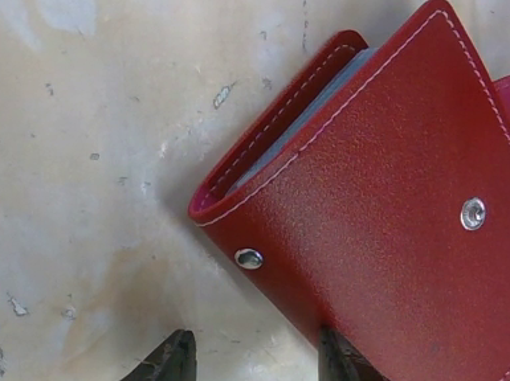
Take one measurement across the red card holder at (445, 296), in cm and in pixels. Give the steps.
Actual size ~ 7.8 cm
Edges: (306, 334), (505, 118)
Size in the image = sqrt((505 - 306)**2 + (334 - 118)**2) = 294 px
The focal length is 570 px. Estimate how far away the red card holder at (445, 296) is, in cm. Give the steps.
Depth = focal length * actual size / size in the image = 570 * 7.8 / 294 = 15.1 cm
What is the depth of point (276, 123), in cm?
14.7
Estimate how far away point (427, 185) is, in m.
0.146
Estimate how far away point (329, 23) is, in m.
0.151
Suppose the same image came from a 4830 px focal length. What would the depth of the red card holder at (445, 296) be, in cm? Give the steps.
Depth = focal length * actual size / size in the image = 4830 * 7.8 / 294 = 128.1 cm
